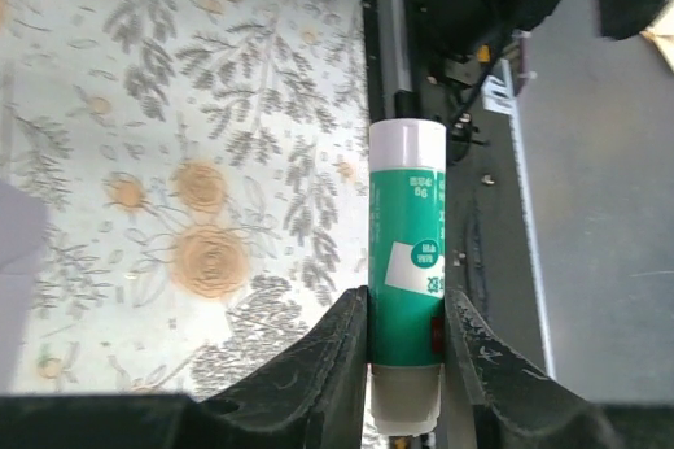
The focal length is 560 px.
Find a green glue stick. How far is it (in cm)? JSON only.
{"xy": [405, 139], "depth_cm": 13.4}
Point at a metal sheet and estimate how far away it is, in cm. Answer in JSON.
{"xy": [638, 336], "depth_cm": 52.8}
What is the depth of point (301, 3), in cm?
38.7
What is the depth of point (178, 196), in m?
0.299
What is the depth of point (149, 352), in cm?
27.1
